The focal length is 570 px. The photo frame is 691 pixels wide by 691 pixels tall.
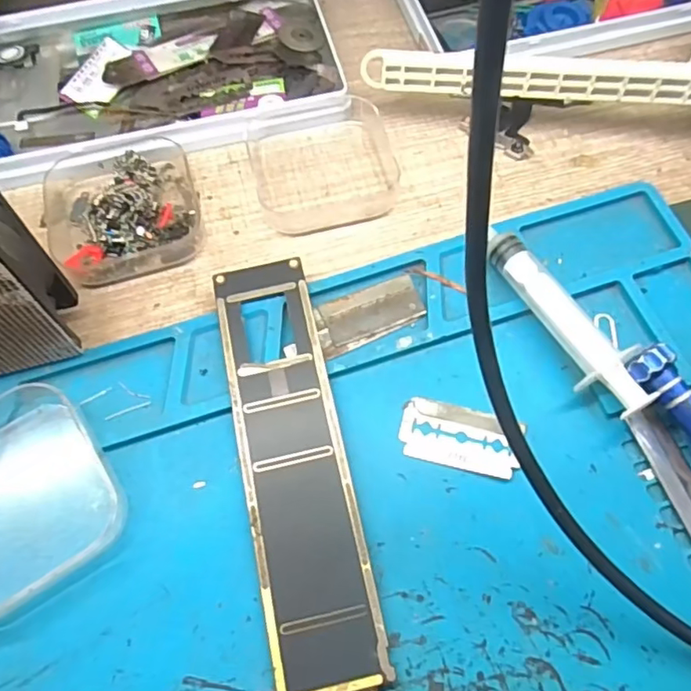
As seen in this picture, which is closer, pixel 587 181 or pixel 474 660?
pixel 474 660

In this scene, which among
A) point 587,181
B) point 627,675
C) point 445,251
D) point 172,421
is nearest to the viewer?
point 627,675

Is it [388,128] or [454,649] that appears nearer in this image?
[454,649]

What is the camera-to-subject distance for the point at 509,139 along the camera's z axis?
0.880 ft

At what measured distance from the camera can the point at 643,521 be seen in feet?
0.624

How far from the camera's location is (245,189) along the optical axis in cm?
26.3

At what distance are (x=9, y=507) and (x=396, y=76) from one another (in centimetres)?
22.8

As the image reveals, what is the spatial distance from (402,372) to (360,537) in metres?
0.062

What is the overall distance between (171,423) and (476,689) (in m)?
0.132

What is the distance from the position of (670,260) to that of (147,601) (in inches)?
9.07

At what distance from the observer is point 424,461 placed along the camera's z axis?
20.1 centimetres

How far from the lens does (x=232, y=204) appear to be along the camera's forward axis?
0.259 m

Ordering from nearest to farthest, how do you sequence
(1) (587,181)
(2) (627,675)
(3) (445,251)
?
(2) (627,675), (3) (445,251), (1) (587,181)

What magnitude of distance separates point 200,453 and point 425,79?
0.183 meters

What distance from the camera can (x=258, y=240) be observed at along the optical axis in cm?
25.0

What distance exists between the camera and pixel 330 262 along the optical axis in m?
0.242

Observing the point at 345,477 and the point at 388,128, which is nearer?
the point at 345,477

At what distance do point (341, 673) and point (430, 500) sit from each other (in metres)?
0.060

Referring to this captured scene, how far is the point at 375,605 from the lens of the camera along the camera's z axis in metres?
0.178

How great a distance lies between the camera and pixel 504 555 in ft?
0.612

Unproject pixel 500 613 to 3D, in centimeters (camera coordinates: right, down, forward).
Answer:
(4.9, 8.4, 17.9)

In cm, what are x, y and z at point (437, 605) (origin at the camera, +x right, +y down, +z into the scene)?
(2.9, 8.3, 18.1)

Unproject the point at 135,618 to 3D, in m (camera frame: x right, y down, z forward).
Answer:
(-0.067, 0.087, 0.182)
